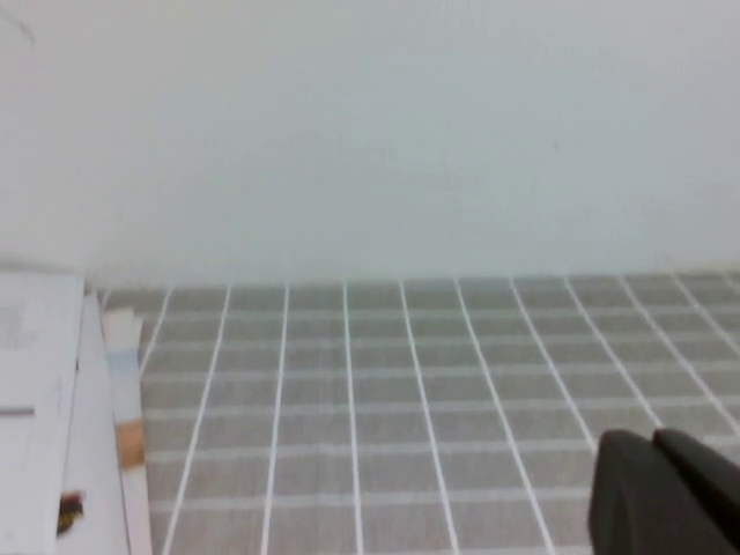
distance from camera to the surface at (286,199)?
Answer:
roughly 53.4 cm
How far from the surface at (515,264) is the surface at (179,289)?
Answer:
roughly 27.5 cm
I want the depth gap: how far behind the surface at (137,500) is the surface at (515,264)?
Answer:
roughly 22.3 cm
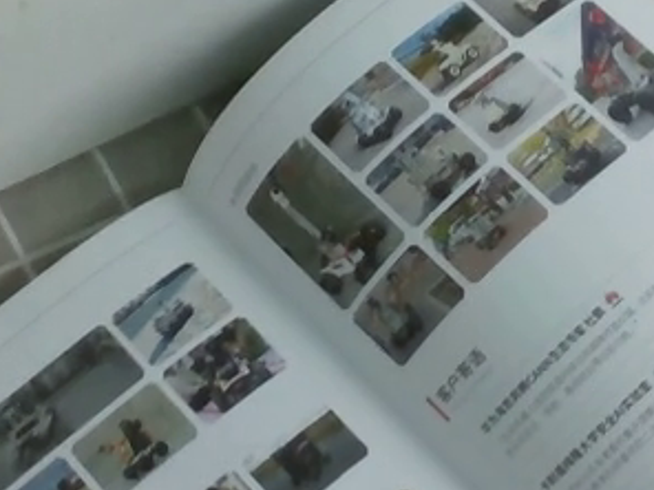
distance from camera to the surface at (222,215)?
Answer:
roughly 56.5 cm
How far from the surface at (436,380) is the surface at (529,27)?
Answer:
roughly 15.4 cm
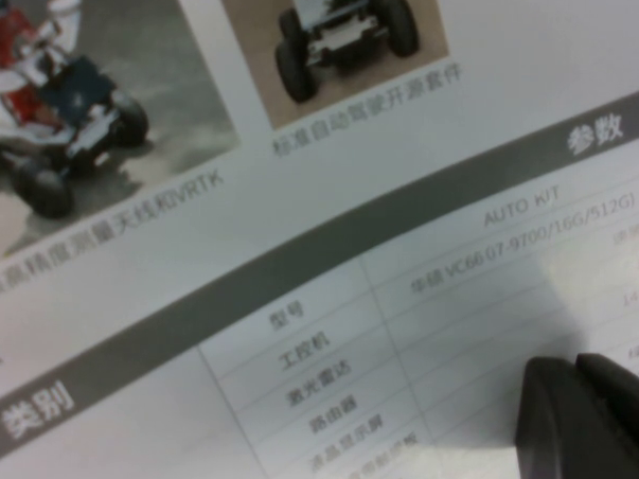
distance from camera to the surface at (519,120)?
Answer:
roughly 9.9 cm
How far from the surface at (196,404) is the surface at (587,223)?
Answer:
roughly 7.0 cm
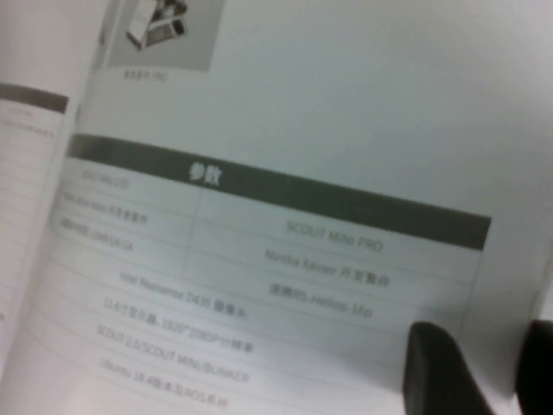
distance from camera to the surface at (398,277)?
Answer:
roughly 11.5 cm
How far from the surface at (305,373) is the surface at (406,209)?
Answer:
roughly 4.3 cm
